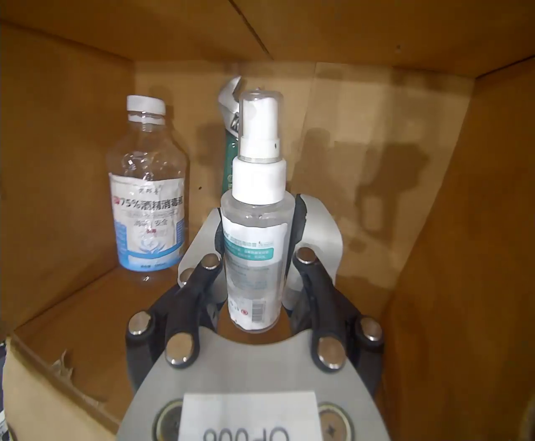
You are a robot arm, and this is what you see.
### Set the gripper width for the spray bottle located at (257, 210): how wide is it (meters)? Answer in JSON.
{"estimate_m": 0.037}

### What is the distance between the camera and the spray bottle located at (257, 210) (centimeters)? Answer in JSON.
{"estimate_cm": 9.6}

